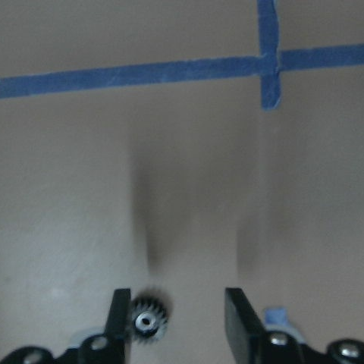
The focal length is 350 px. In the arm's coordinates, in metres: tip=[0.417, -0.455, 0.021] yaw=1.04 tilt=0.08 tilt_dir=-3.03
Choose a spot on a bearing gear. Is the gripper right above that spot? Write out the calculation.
Bearing gear: at (149, 322)
Where the gripper would land: (177, 292)
Error right in the image: about -0.015 m
Error up in the image: about -0.016 m
Image right, in the arm's axes = (cos(yaw), sin(yaw)) = (cos(1.04), sin(1.04)) = (0.506, 0.862)
Image up, in the arm's axes = (-sin(yaw), cos(yaw)) = (-0.862, 0.506)
Move = error right * image right + error up * image up = -0.015 * (0.506, 0.862) + (-0.016) * (-0.862, 0.506) = (0.006, -0.021) m
New position = tip + move = (0.417, -0.455) + (0.006, -0.021) = (0.423, -0.476) m
Distance to move = sqrt(0.006^2 + (-0.021)^2) = 0.022 m
Lined up (within 0.02 m)? 0.022 >= 0.02, so no
